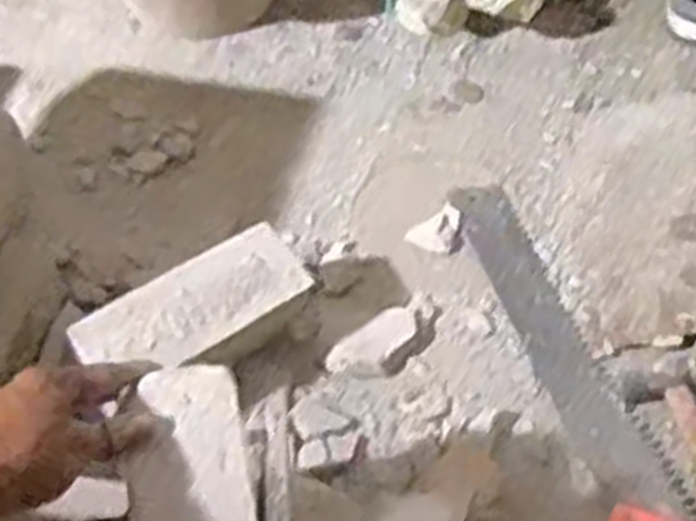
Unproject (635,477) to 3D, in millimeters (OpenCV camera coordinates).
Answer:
(252, 191, 958)

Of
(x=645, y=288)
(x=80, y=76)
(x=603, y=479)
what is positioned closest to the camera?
(x=603, y=479)

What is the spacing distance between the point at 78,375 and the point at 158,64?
680 millimetres

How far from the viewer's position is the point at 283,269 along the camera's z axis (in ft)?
3.120

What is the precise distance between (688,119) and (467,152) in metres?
0.243

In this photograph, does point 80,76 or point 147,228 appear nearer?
point 147,228

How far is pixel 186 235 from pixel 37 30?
357 millimetres

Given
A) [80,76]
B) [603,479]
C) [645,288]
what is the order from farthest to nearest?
[80,76] > [645,288] > [603,479]

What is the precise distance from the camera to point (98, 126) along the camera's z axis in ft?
3.890

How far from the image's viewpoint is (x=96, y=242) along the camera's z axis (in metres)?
1.110

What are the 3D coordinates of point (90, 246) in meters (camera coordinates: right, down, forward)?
(-0.252, -0.014, 1.105)

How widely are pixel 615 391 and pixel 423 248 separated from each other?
24.7 centimetres

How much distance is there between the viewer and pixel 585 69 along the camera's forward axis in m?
1.281

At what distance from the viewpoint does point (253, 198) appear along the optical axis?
1.169 meters

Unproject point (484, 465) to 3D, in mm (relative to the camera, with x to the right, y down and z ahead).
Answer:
(113, 168, 904)

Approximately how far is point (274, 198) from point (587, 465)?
42.8 cm

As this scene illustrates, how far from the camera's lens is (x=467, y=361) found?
104.1 cm

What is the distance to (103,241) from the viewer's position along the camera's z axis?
111.2cm

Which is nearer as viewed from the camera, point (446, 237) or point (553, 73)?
point (446, 237)

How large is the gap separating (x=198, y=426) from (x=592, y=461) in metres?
0.423

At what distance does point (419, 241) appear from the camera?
1134mm

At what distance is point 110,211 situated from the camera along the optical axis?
113.5cm

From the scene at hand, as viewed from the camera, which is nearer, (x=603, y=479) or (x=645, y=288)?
(x=603, y=479)
